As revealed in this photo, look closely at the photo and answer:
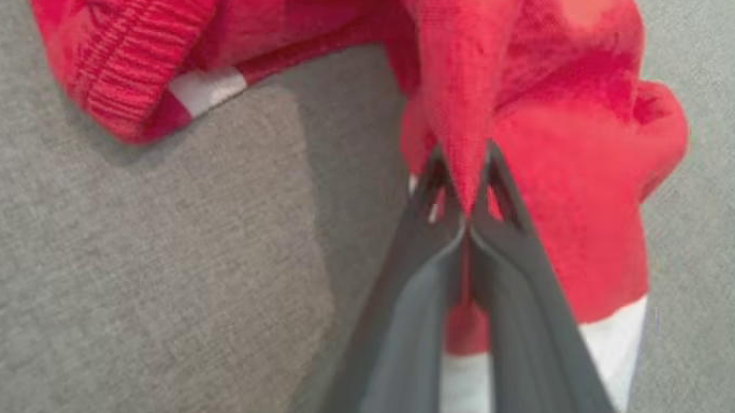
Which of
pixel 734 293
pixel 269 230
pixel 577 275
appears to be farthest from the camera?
pixel 734 293

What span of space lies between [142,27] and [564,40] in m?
0.101

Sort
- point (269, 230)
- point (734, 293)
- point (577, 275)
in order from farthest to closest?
point (734, 293) → point (269, 230) → point (577, 275)

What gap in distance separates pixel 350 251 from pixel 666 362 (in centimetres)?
12.7

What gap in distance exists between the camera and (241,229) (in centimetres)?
15.5

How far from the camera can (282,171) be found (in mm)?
166

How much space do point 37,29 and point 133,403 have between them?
104 mm

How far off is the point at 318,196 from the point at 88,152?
6.2 centimetres

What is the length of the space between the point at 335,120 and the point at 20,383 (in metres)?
0.106

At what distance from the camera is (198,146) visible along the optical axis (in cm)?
15.8

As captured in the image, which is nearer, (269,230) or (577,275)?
(577,275)

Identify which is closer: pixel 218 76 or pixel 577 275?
pixel 577 275

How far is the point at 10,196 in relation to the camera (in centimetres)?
14.1

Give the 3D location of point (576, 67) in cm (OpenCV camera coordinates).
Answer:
(5.3, -3.5, 12.5)

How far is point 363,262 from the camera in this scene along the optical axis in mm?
166

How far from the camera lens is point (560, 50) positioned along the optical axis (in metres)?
0.117

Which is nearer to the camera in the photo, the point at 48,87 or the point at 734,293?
the point at 48,87

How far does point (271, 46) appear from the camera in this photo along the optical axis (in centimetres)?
16.6

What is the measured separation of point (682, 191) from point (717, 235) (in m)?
0.026

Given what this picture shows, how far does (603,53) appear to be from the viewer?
125 millimetres

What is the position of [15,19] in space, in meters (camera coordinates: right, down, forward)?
(-0.098, -0.052, 0.153)

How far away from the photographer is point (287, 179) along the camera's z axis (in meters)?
0.165

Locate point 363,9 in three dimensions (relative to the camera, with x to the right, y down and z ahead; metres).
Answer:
(-0.002, -0.068, 0.176)
